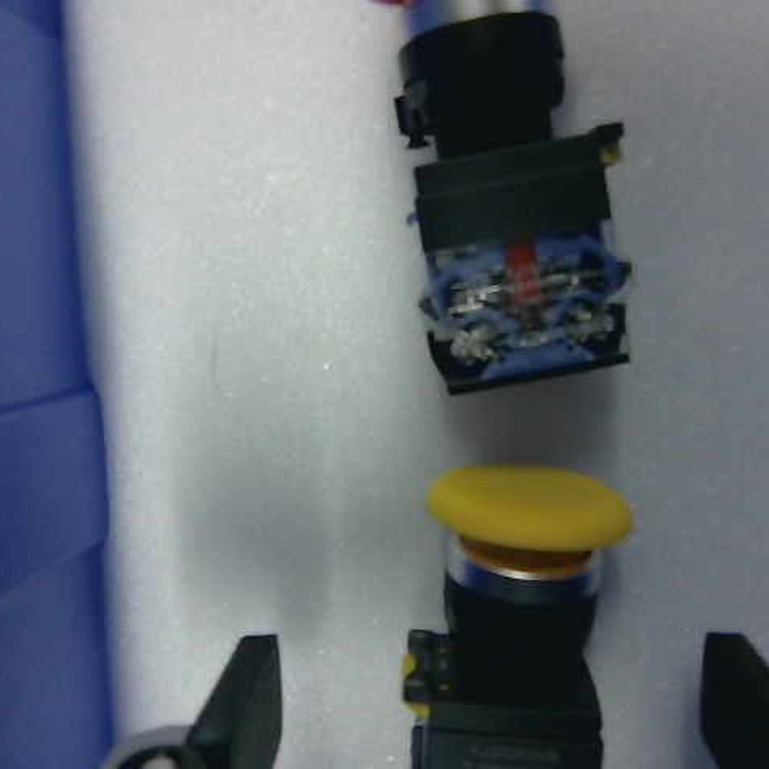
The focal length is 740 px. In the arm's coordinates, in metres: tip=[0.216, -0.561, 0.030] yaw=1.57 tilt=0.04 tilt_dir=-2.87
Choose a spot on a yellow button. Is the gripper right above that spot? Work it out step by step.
Yellow button: at (510, 505)
Spot straight below the gripper: (499, 653)
Error right in the picture ≈ 0.002 m
Error up in the picture ≈ 0.037 m
Picture right, in the arm's axes = (cos(yaw), sin(yaw)) = (cos(1.57), sin(1.57)) = (0.001, 1.000)
Picture up, in the arm's axes = (-sin(yaw), cos(yaw)) = (-1.000, 0.001)
Move = error right · picture right + error up · picture up = 0.002 · (0.001, 1.000) + 0.037 · (-1.000, 0.001) = (-0.037, 0.002) m
Goal = tip + move = (0.216, -0.561) + (-0.037, 0.002) = (0.179, -0.559) m
Distance to move = √((-0.037)² + 0.002²) = 0.037 m
Lined up (within 0.02 m)? 0.037 ≥ 0.02, so no
